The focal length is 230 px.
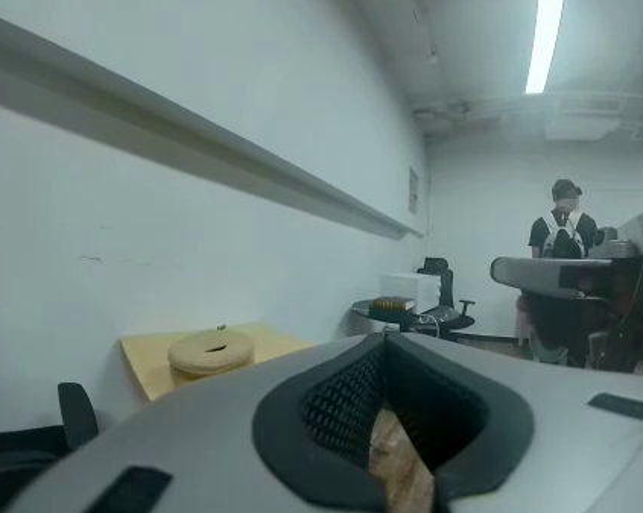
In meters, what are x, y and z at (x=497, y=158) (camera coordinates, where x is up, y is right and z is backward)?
(1.406, 2.519, -2.489)

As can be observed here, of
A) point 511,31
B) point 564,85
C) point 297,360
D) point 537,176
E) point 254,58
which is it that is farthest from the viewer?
point 537,176

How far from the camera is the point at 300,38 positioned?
912 millimetres

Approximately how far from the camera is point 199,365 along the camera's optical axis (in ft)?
1.546

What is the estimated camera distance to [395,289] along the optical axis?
4.780ft

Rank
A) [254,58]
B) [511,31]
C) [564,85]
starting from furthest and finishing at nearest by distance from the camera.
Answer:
[564,85] → [511,31] → [254,58]

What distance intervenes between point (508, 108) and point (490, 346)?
309.5cm

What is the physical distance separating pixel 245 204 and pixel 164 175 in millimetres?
360

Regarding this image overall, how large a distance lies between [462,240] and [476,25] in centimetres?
263.6

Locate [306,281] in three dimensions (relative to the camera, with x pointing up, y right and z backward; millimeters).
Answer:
(-149, -92, -1390)

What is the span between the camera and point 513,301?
2379mm

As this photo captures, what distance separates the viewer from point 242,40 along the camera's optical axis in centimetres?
68.8

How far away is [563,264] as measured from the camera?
0.351ft

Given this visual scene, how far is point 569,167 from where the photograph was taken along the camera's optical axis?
1.861 metres

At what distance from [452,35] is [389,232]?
83.70 inches

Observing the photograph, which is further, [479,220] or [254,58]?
[479,220]

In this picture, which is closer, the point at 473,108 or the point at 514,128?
the point at 473,108

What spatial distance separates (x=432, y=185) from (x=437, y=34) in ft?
6.952

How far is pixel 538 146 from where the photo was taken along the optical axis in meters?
2.109

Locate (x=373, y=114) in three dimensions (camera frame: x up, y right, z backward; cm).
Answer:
(115.7, 38.0, -161.3)

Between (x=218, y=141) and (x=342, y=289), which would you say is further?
(x=342, y=289)

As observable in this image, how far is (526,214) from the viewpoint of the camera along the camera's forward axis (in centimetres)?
228.1

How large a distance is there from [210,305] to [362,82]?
69.83 inches
